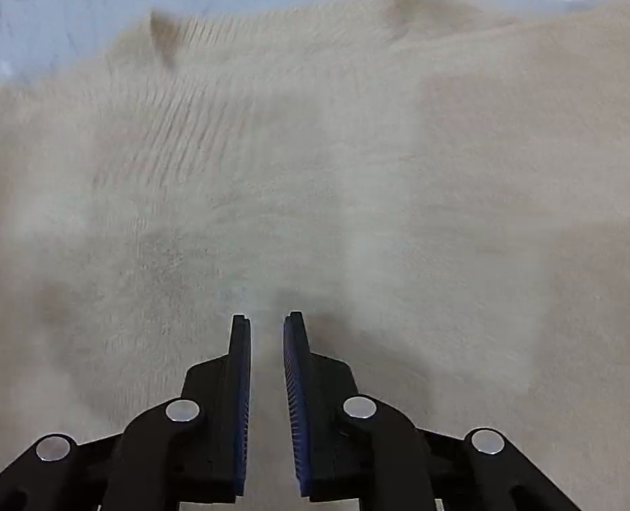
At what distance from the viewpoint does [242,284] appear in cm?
16.0

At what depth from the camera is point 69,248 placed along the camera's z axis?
0.176 metres

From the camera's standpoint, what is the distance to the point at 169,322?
16.1 cm

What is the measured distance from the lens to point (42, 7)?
24.1 centimetres

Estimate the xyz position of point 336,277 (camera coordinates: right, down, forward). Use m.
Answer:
(0.008, 0.008, 0.155)

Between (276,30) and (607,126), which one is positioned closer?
(607,126)

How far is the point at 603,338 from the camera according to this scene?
0.131 metres

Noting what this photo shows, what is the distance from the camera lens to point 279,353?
15.2 centimetres

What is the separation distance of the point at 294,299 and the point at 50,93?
19.7 centimetres

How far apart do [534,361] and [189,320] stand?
134 millimetres

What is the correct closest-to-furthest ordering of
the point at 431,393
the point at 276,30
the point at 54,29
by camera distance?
the point at 431,393, the point at 276,30, the point at 54,29

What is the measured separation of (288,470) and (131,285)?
101 mm

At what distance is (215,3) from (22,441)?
0.856ft

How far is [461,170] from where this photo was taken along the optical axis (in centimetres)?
15.4

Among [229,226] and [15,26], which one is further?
[15,26]

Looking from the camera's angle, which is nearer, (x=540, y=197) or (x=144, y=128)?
(x=540, y=197)

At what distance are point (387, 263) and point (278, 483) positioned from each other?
0.094m

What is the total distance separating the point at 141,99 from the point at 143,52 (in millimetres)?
33

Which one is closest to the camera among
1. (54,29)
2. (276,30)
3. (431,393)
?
(431,393)

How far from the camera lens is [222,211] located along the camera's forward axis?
0.168 metres

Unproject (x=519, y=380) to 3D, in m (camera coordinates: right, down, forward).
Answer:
(0.076, 0.046, 0.136)

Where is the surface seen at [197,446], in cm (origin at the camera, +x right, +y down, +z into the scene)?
(-2.2, 3.8, 7.4)

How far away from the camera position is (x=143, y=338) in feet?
0.529
